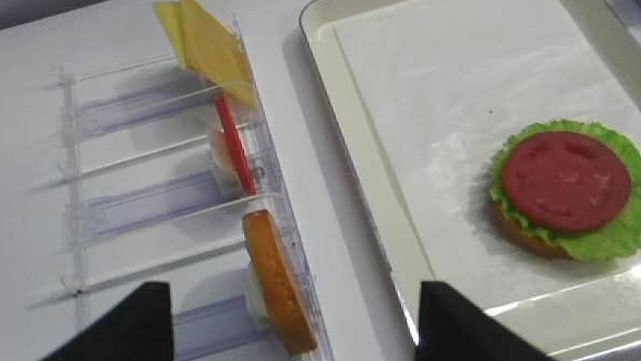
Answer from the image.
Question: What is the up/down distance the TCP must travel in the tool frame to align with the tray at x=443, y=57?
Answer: Up 10 millimeters

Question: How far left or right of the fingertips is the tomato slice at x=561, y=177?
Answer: Right 192 millimeters

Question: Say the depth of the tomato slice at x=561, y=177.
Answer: 382 millimeters

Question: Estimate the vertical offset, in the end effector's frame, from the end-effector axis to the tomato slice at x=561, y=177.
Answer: Down 57 millimeters

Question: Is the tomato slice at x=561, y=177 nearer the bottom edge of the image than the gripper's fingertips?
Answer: No

